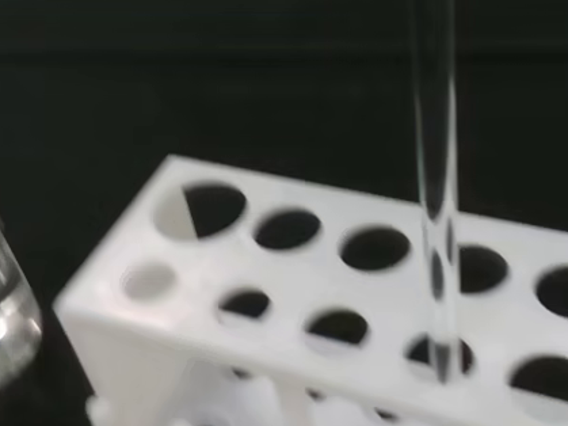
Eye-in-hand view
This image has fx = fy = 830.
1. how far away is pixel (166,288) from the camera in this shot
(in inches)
10.0 inches, roughly.
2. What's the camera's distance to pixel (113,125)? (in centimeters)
Estimated at 45.8 centimeters.
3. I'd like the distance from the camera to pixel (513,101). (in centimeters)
Roughly 42.9 centimeters from the viewpoint.
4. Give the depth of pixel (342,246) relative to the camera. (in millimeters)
Roughly 248 millimeters from the viewpoint.
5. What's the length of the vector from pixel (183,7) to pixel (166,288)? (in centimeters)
Around 32.9 centimeters.
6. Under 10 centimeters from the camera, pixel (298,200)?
No.
